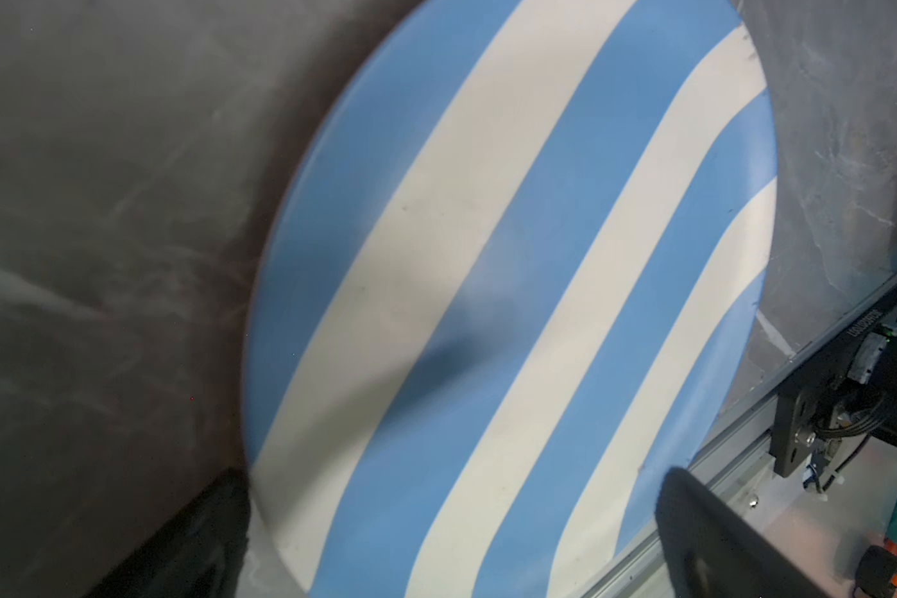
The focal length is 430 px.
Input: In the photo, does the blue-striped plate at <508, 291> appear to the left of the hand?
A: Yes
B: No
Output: B: No
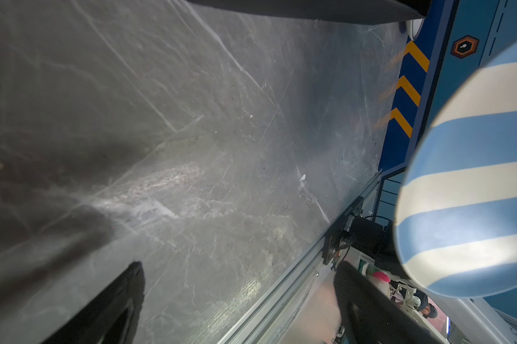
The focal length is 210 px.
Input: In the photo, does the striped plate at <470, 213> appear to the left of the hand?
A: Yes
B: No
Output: B: No
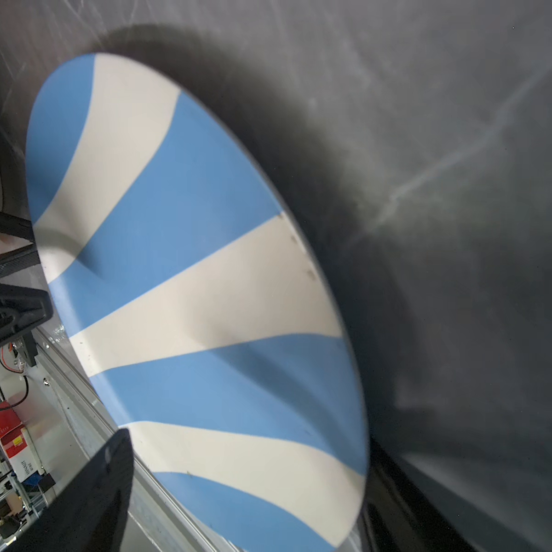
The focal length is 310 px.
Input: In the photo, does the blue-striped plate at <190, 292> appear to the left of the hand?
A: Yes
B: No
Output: A: Yes
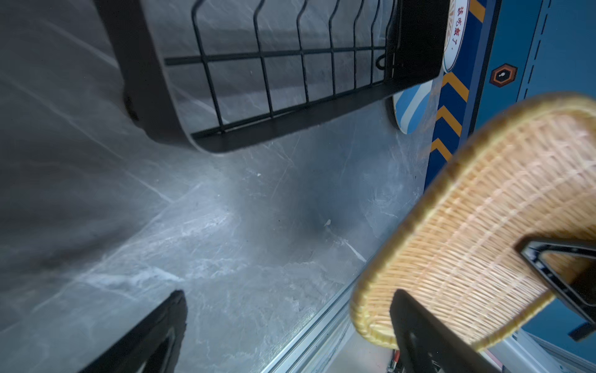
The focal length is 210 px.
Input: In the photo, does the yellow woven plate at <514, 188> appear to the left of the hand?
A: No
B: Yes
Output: A: No
